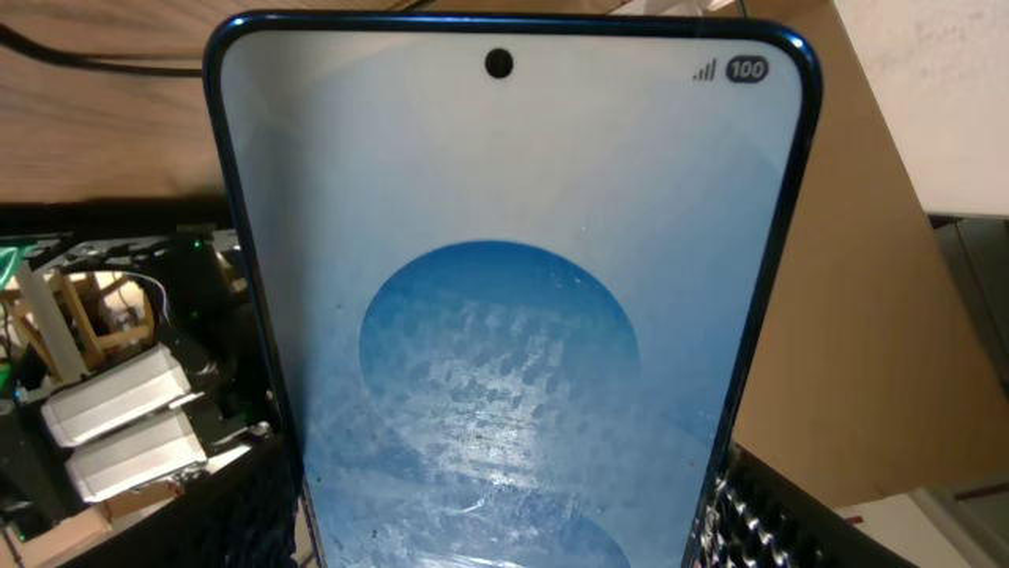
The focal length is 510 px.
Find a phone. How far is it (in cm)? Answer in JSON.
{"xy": [513, 179], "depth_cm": 6.5}
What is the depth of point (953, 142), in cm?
65.3
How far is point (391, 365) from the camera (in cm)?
7.7
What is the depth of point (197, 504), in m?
0.065
